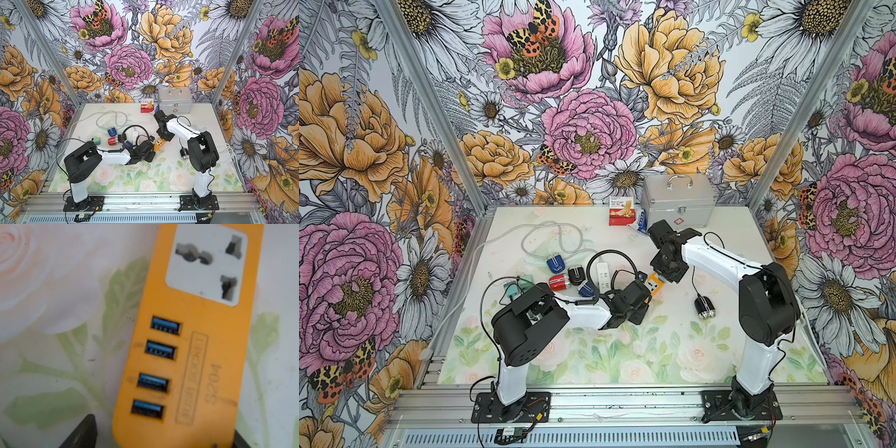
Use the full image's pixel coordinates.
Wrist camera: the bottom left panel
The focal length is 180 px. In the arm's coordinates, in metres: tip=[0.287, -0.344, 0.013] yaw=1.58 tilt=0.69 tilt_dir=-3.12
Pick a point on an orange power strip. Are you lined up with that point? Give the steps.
Orange power strip: at (196, 349)
Spot straight below the gripper: (156, 425)
Error right in the picture ≈ 0.017 m
Error up in the picture ≈ 0.036 m
Picture right, in the arm's axes = (cos(yaw), sin(yaw)) = (cos(1.58), sin(1.58)) = (-0.009, 1.000)
Picture up, in the arm's axes = (-sin(yaw), cos(yaw)) = (-1.000, -0.009)
Move = error right × picture right + error up × picture up = 0.017 × (-0.009, 1.000) + 0.036 × (-1.000, -0.009) = (-0.036, 0.017) m
Goal = tip + move = (0.287, -0.344) + (-0.036, 0.017) = (0.251, -0.327) m
Distance to move = √((-0.036)² + 0.017²) = 0.040 m
Lined up (within 0.02 m)? 0.040 ≥ 0.02, so no
